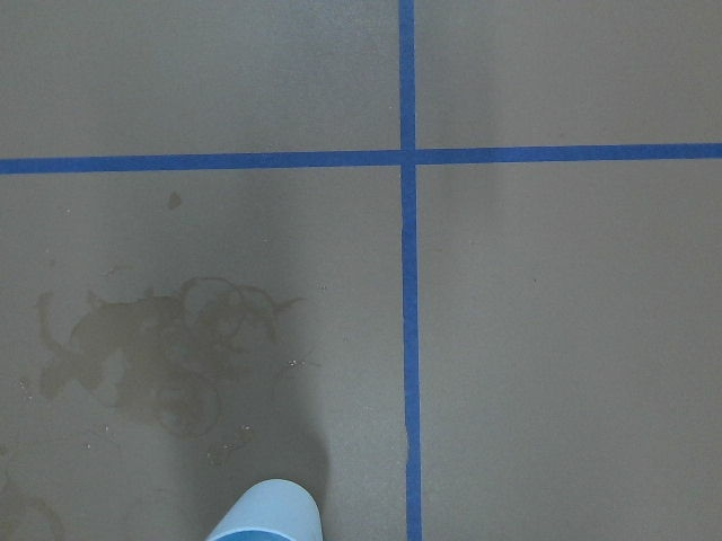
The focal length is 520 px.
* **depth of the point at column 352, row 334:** 348 mm.
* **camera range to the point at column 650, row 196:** 346 mm.
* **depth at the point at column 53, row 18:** 340 mm.
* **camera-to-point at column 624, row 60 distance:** 343 mm.
